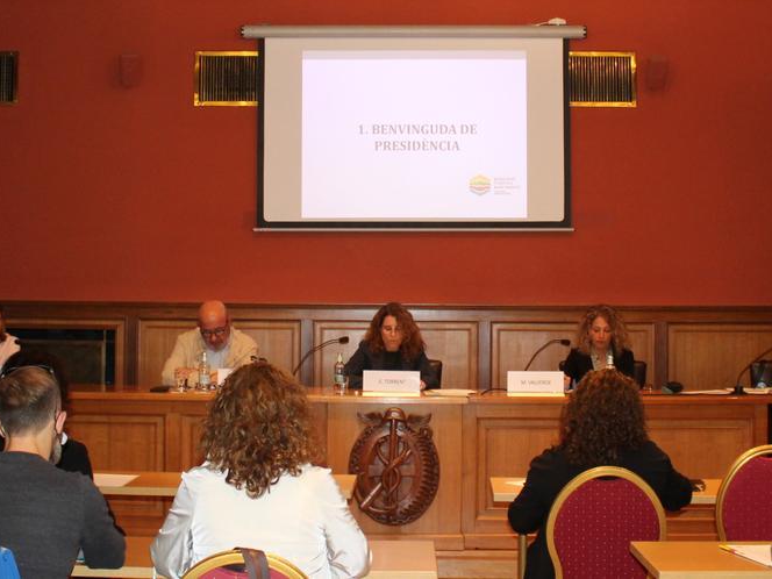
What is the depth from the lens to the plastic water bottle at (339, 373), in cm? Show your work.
Opposite edges: (338, 353), (340, 393)
Real size across the line of sight ≈ 22.1 cm
Size in pixels = √((340 - 338)² + (393 - 353)²) = 40 px
Focal length ≈ 1160 px
Depth = focal length × real size / size in pixels = 1160 × 22.1 / 40 = 640.9 cm
